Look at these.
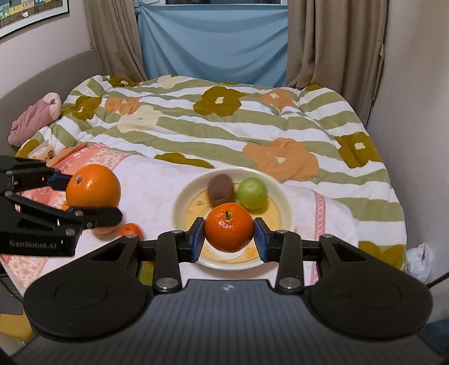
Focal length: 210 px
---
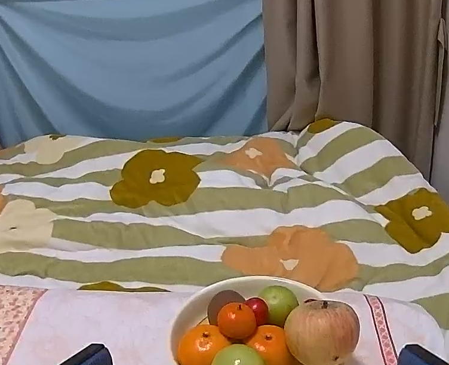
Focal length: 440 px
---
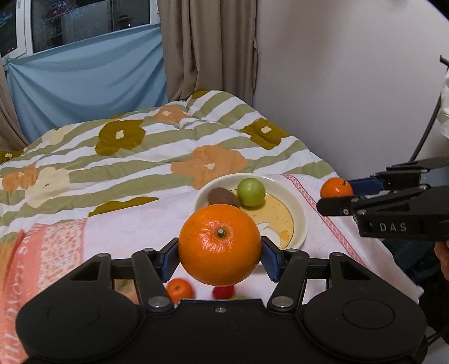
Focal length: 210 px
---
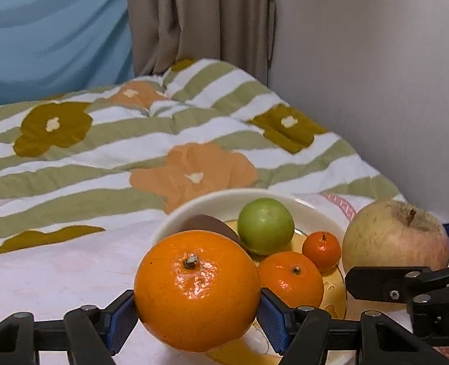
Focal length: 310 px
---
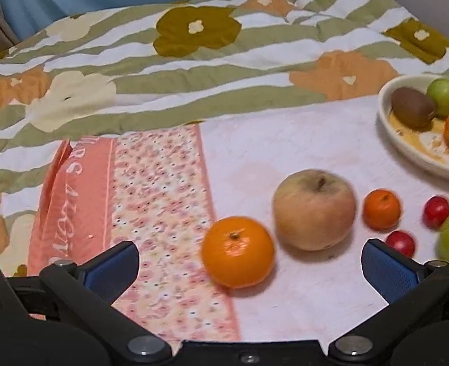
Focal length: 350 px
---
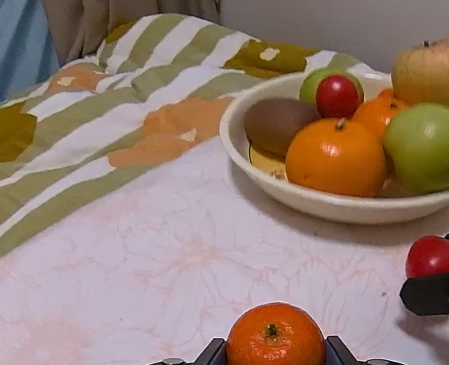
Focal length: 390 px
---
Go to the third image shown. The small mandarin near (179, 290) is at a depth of 24.6cm.
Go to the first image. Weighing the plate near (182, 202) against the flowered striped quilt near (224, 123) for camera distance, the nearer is the plate.
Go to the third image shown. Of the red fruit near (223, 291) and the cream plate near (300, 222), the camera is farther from the cream plate.
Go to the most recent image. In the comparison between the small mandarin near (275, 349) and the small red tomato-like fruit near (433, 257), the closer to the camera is the small mandarin.
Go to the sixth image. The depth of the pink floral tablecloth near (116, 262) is 23.3cm.
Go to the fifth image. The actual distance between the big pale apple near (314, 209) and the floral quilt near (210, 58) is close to 71.3cm.
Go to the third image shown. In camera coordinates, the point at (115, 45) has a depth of 96.2cm.
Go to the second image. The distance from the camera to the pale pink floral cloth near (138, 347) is 48.2cm.
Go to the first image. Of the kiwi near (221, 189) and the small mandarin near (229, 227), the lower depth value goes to the small mandarin.
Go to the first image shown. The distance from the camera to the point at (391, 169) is 86.0cm.
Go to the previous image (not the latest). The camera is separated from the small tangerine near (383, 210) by 29.6cm.
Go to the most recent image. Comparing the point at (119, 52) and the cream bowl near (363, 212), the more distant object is the point at (119, 52).
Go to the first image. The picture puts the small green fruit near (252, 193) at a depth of 32.9cm.
